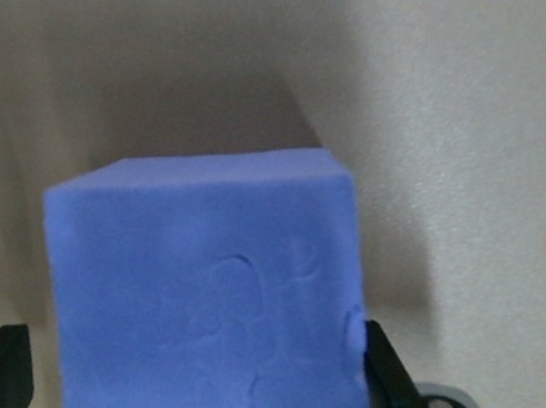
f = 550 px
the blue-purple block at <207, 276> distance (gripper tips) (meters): 0.067
